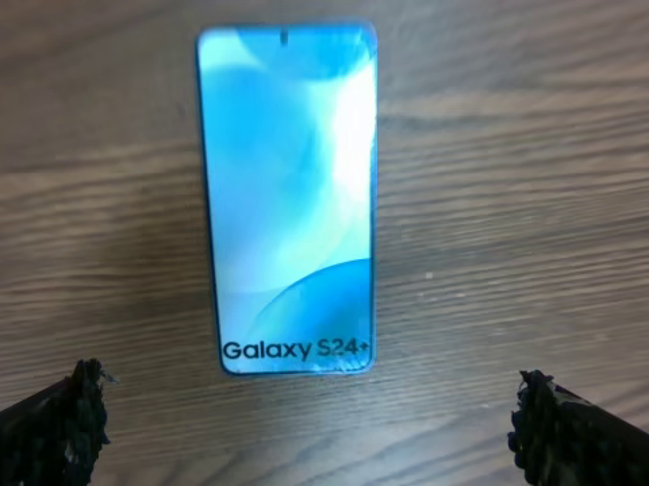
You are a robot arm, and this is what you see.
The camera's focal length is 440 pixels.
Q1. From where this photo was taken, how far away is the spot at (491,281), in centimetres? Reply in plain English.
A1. From where the picture was taken, the spot at (491,281) is about 21.8 cm away.

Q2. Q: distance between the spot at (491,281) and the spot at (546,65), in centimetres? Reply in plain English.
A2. The estimated distance from the spot at (546,65) to the spot at (491,281) is 10.2 cm.

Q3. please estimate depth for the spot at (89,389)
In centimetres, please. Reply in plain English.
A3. The range from the camera to the spot at (89,389) is 8.9 cm.

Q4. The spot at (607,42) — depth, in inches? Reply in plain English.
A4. The camera sees the spot at (607,42) at a depth of 7.7 in.

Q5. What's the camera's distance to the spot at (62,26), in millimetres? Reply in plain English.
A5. From the viewpoint of this photo, the spot at (62,26) is 183 mm away.

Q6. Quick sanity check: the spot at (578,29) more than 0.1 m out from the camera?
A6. Yes.

